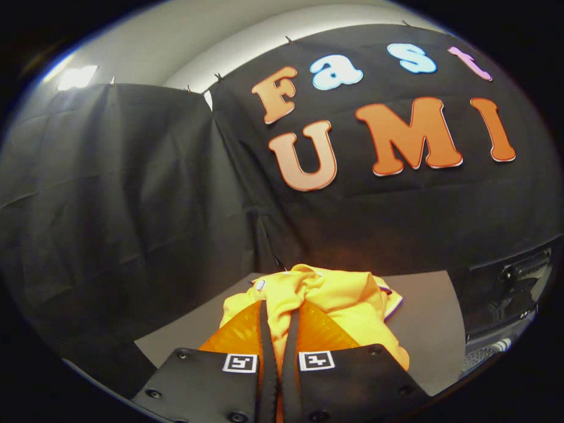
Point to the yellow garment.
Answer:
(337,298)

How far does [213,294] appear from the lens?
768 millimetres

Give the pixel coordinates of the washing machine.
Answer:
(504, 298)

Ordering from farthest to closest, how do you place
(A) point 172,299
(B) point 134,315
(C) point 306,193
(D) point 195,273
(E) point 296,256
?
(E) point 296,256, (C) point 306,193, (D) point 195,273, (A) point 172,299, (B) point 134,315

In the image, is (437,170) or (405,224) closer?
(437,170)

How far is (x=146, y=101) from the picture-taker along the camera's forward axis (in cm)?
60.0

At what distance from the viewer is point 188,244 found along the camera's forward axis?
72.8 cm

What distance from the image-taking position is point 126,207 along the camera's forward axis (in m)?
0.54

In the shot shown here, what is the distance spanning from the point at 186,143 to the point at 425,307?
102.6 cm

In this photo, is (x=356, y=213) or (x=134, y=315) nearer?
(x=134, y=315)

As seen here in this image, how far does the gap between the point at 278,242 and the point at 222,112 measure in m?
0.90

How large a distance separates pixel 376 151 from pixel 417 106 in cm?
30.6

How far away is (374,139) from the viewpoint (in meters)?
0.65

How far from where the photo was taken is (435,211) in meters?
0.60

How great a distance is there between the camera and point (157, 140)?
0.66m

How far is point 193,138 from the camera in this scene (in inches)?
31.86

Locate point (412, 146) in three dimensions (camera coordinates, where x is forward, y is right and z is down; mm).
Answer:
(579, 497, -285)

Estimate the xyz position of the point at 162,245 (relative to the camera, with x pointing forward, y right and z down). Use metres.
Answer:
(0.638, -0.457, 0.148)

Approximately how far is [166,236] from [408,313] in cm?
78.2
